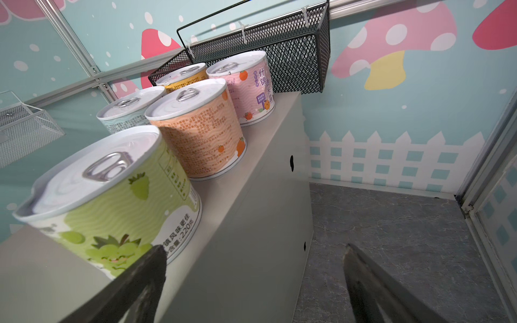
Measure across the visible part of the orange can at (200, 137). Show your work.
Actual span ≈ 9.4 cm
Opposite edges: (181, 88), (215, 177)
Span in pixels = √((215 - 181)² + (177 - 88)²) = 95 px
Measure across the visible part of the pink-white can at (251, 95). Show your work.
Actual span ≈ 8.7 cm
Opposite edges: (233, 56), (262, 119)
Span in pixels = √((262 - 233)² + (119 - 56)²) = 69 px
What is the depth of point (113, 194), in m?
0.087
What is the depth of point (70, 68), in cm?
68.3
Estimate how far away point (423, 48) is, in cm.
33.4
